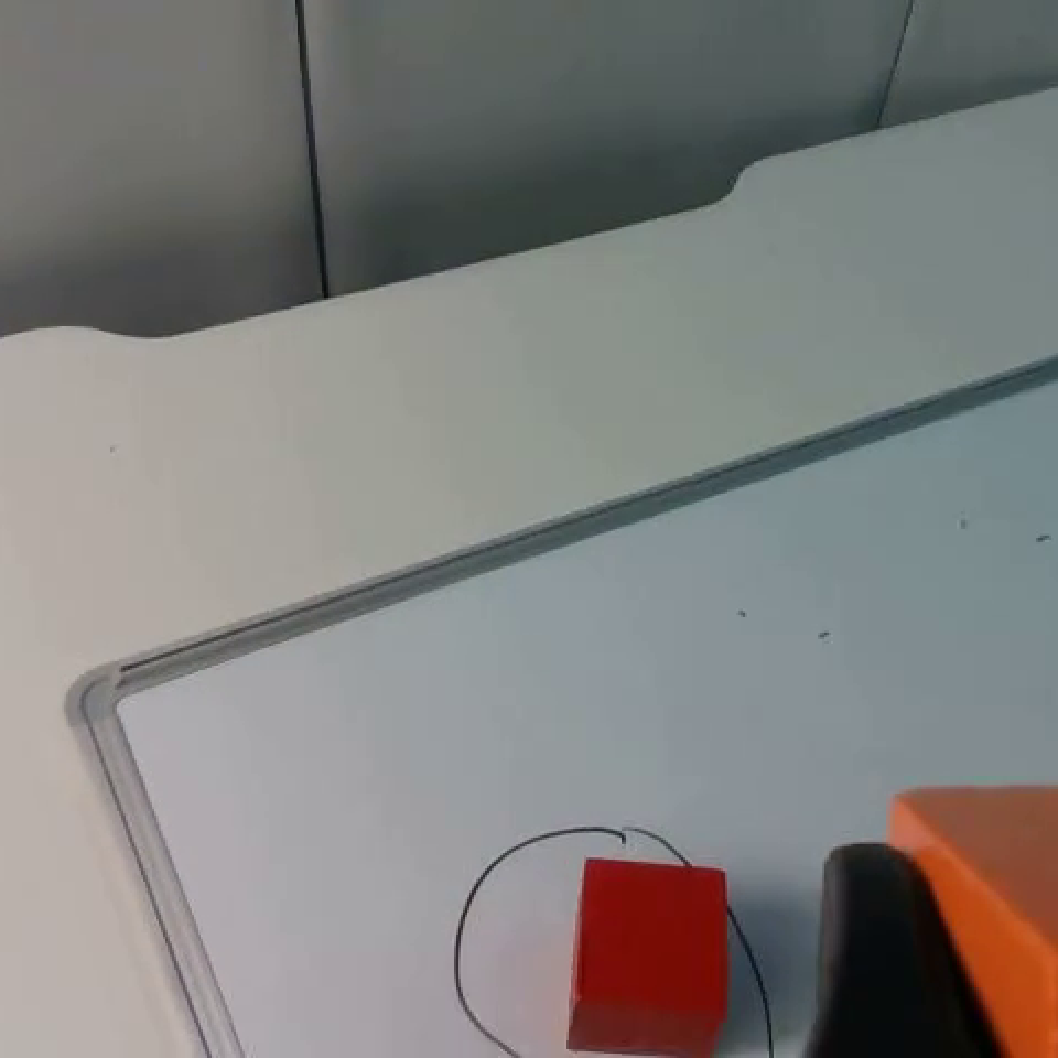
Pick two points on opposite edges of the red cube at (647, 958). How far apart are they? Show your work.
Actual span ≈ 4.9 cm
Edges: (576, 954), (726, 964)
Span in the image = √((726 - 576)² + (964 - 954)²) = 150 px
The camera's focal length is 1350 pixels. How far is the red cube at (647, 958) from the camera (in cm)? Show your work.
Depth = focal length × actual span / span in the image = 1350 × 4.9 / 150 = 44.1 cm
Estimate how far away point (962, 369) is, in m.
0.752
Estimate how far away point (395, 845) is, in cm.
51.3
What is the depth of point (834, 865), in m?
0.112
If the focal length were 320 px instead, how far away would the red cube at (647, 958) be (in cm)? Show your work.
Depth = focal length × actual span / span in the image = 320 × 4.9 / 150 = 10.5 cm
